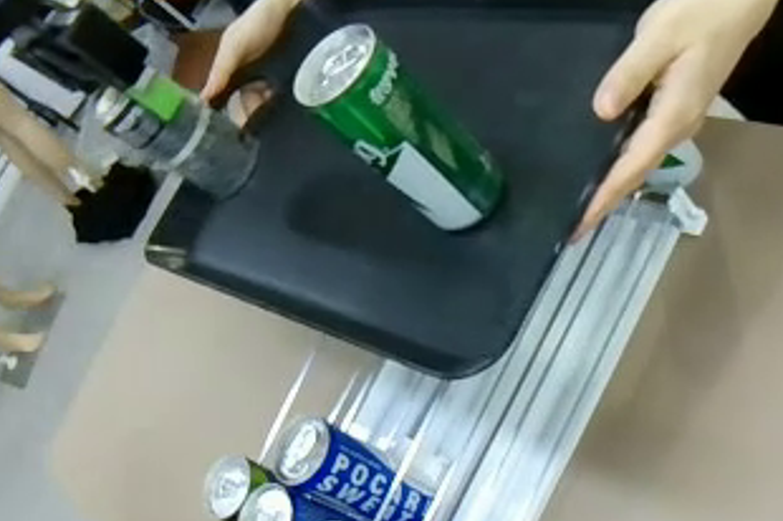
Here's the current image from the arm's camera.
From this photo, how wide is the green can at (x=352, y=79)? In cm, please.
4.8 cm
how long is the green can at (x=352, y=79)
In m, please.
I'd put the green can at (x=352, y=79) at 0.143 m.
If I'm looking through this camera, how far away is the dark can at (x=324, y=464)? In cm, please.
Close to 60.4 cm.
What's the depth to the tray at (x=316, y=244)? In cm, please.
The tray at (x=316, y=244) sits about 64.4 cm away.
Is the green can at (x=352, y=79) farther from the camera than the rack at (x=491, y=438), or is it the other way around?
The more distant is the rack.
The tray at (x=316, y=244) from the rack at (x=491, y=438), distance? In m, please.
That's roughly 0.198 m.
